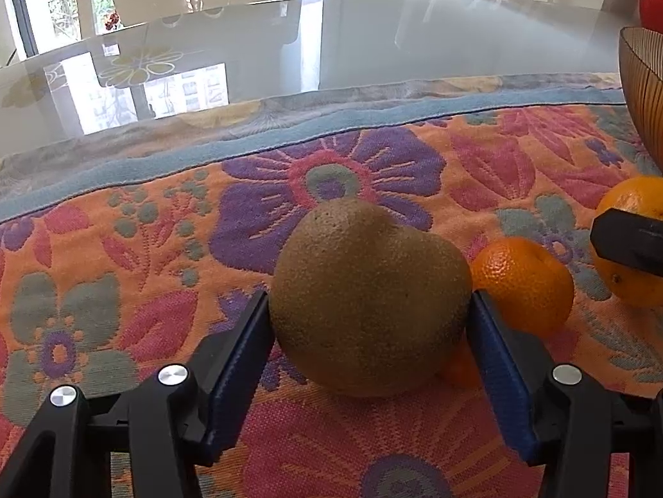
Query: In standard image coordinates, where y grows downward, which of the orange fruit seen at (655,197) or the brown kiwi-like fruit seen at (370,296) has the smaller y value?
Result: The orange fruit.
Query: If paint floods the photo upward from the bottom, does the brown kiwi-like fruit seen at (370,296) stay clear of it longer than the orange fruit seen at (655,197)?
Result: No.
